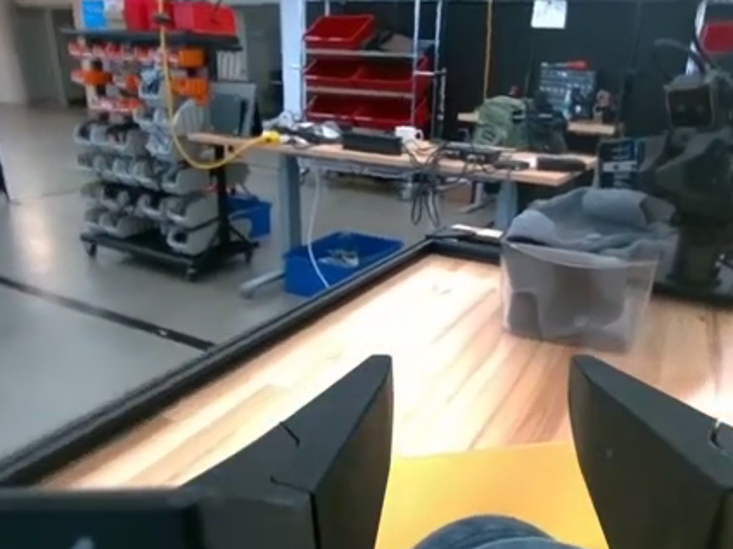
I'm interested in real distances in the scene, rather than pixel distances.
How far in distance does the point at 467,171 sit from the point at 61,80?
564.2 centimetres

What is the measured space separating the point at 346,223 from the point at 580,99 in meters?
2.20

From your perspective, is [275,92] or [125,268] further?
[275,92]

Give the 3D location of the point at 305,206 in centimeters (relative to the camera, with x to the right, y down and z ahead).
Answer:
(-37.4, -42.8, 360.4)

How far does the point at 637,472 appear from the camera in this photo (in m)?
0.07

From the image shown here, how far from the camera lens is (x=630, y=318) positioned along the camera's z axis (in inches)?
20.57

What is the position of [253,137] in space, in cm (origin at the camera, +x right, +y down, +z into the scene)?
(-54.9, -67.8, 286.0)

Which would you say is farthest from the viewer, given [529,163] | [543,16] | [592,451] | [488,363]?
[543,16]

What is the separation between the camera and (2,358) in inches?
98.44

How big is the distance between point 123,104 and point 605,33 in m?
3.49

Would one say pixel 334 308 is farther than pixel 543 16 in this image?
No

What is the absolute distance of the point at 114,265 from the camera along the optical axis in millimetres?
3605

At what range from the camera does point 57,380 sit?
232.6 cm

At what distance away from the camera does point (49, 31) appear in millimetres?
6089

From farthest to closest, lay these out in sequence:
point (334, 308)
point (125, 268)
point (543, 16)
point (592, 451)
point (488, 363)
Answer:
point (543, 16), point (125, 268), point (334, 308), point (488, 363), point (592, 451)

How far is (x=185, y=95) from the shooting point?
304.6 centimetres

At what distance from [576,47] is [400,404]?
466.8 cm

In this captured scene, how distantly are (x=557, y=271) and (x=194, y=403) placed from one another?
1.118 ft

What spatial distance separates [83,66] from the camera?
11.490ft

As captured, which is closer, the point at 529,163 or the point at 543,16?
the point at 529,163

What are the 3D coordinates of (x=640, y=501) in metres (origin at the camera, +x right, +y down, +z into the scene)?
(0.038, 0.031, 0.072)

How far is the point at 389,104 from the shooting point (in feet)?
17.20

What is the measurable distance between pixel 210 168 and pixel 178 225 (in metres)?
0.46
